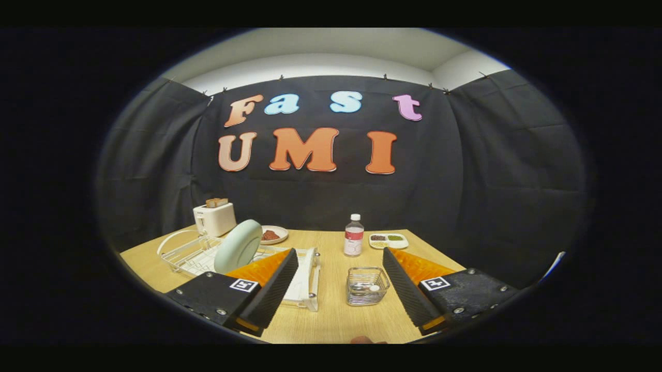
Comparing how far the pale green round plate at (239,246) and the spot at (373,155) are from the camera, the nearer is the pale green round plate at (239,246).
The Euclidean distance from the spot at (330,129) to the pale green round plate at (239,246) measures 0.74 m.
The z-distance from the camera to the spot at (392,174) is 0.81 m.
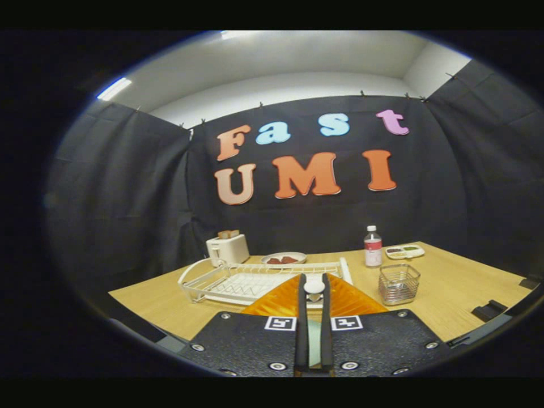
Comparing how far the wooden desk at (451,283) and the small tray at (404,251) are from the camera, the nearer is the wooden desk.
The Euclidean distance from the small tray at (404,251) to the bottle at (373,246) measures 0.21 m.
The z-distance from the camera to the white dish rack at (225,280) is 0.59 m.
